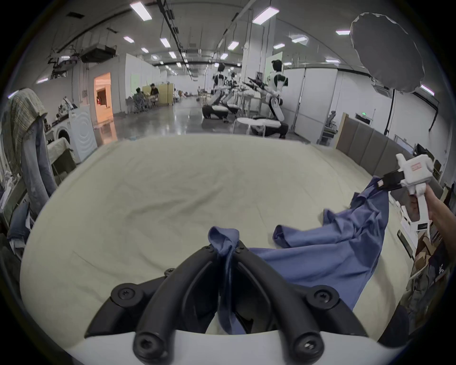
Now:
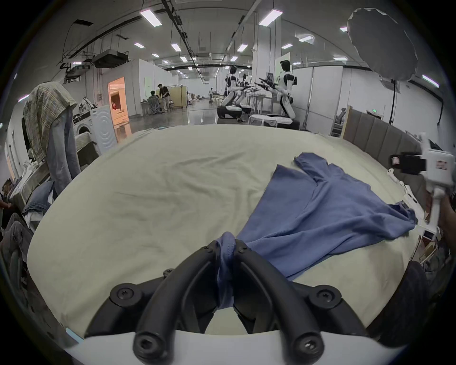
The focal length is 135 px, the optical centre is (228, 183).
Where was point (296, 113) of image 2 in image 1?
[285, 116]
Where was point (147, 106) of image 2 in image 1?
[132, 103]
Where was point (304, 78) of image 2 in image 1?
[295, 79]
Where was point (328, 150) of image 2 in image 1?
[323, 171]
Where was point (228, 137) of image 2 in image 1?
[203, 157]
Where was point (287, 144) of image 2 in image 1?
[275, 167]
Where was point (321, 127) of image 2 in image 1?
[310, 131]
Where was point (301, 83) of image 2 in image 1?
[292, 84]
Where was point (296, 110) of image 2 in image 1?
[285, 112]
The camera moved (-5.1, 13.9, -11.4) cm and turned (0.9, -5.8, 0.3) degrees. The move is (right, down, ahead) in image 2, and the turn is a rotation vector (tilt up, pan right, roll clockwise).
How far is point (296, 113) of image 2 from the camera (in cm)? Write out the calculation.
Same point in image 1: (285, 116)
Lens distortion: too large to triangulate
Depth ≈ 332.5 cm
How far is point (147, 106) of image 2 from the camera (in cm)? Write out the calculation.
Same point in image 1: (132, 103)
Lens distortion: too large to triangulate
Depth ≈ 504.6 cm
